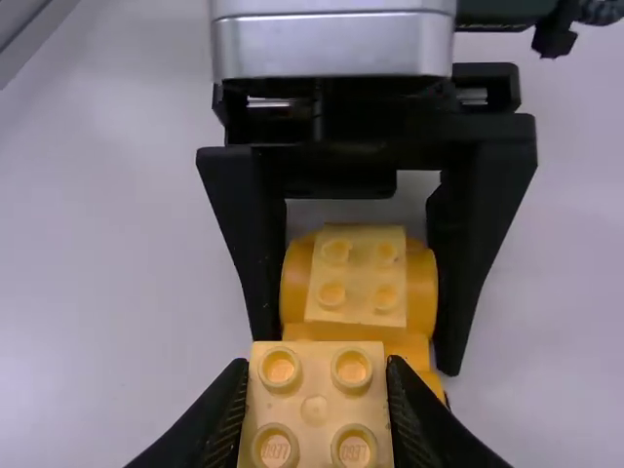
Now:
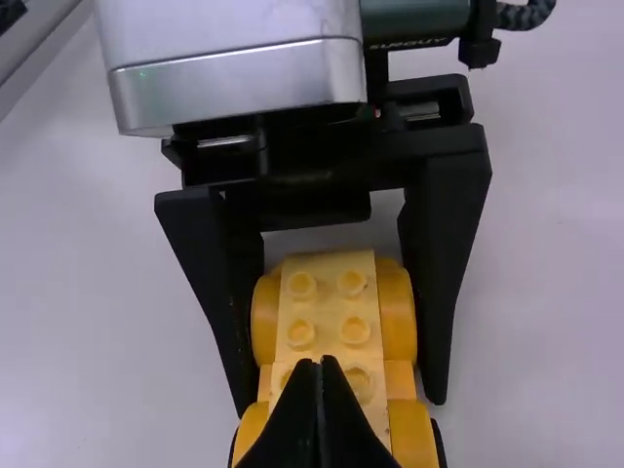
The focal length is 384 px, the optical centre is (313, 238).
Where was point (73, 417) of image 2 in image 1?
[113, 363]
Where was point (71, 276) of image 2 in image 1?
[107, 229]
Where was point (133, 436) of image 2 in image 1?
[172, 385]
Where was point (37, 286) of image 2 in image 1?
[72, 236]
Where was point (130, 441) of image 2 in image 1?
[169, 389]
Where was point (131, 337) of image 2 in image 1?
[168, 293]
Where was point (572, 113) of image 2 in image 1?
[609, 113]
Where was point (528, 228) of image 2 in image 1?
[560, 221]
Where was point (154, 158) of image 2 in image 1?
[188, 120]
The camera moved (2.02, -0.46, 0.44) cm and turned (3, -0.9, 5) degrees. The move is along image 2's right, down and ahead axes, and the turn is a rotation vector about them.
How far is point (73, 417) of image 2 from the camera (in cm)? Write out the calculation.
Same point in image 1: (113, 363)
Lens distortion: small
Corrected for the turn = (113, 363) rotated by (-3, 0.9, -5) degrees = (129, 402)
Disparity in x = 129 - 73 = 56 px
Pixels from centre = 129 - 313 = -184 px
Depth = (focal length * move right - pixels from centre * move ahead) / disparity = (384 * 2.02 - (-184) * 0.44) / 56 = (775.68 - (-80.96)) / 56 = 856.64 / 56 = 15.3 cm
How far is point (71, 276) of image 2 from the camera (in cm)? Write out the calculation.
Same point in image 1: (107, 229)
Lens distortion: small
Corrected for the turn = (107, 229) rotated by (-3, 0.9, -5) degrees = (115, 267)
Disparity in x = 115 - 71 = 44 px
Pixels from centre = 115 - 313 = -198 px
Depth = (focal length * move right - pixels from centre * move ahead) / disparity = (384 * 2.02 - (-198) * 0.44) / 44 = (775.68 - (-87.12)) / 44 = 862.8 / 44 = 19.6 cm
